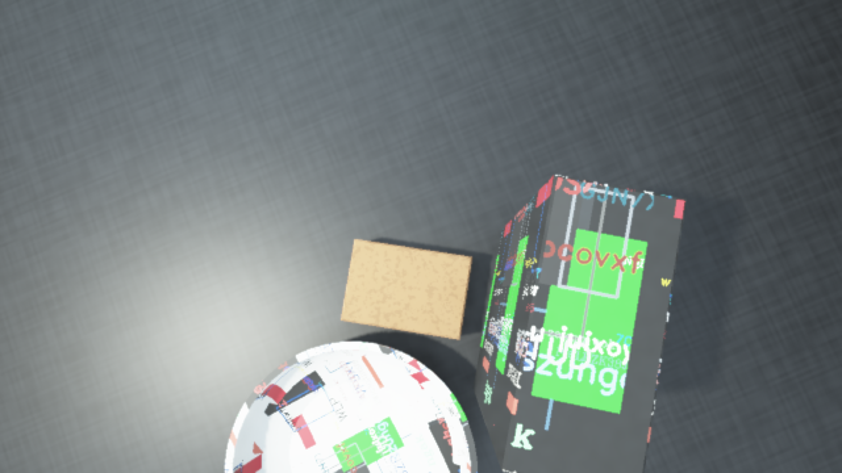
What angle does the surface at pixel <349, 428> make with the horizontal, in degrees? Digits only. 0
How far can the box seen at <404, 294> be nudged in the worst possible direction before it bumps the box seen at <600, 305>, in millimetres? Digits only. 11
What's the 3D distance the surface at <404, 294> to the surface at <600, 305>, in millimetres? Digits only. 120
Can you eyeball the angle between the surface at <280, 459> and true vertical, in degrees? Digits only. 59
